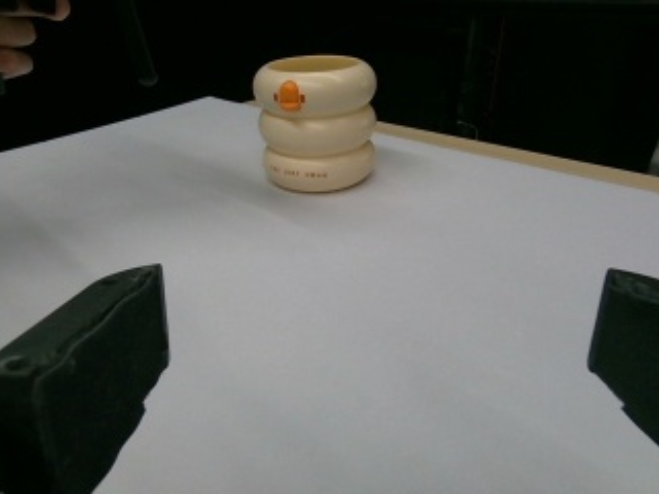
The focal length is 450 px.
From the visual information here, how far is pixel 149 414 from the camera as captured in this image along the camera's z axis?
20.3 cm

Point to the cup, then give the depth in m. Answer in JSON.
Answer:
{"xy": [314, 124], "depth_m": 0.353}

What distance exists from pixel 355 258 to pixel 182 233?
0.138 m

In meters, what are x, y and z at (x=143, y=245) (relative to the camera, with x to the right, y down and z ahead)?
(-0.137, -0.001, 0.331)

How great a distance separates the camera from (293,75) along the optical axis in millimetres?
339

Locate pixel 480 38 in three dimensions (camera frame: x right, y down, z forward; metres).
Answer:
(0.584, -0.807, 1.713)

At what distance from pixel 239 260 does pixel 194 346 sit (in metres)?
0.083

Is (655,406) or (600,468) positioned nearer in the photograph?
(655,406)

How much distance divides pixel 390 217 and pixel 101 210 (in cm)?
24.4

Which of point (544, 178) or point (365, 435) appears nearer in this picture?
point (365, 435)

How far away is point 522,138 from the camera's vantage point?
63.19 inches

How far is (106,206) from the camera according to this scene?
1.281 feet

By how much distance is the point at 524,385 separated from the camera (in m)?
0.205

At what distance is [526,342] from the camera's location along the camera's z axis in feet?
0.747

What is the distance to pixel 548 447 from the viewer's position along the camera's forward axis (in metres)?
0.178

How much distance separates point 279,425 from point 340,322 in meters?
0.071

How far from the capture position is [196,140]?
0.527m

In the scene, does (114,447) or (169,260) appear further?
(169,260)
